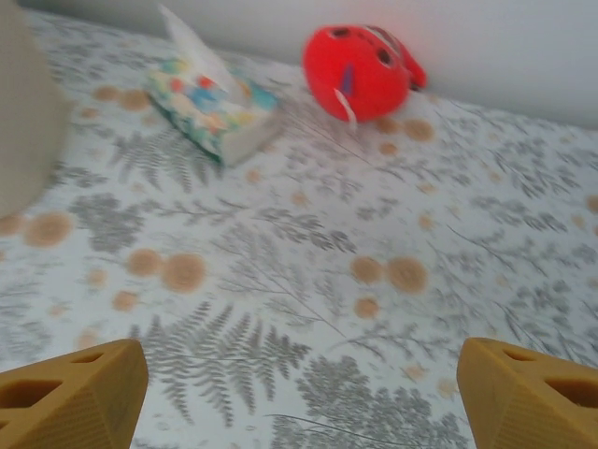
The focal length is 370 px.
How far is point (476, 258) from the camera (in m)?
0.376
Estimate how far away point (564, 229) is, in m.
0.401
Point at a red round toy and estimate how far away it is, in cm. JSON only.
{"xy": [360, 70], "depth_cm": 38.2}
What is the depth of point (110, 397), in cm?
7.9
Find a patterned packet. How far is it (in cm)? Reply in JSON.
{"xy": [210, 98], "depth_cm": 38.5}
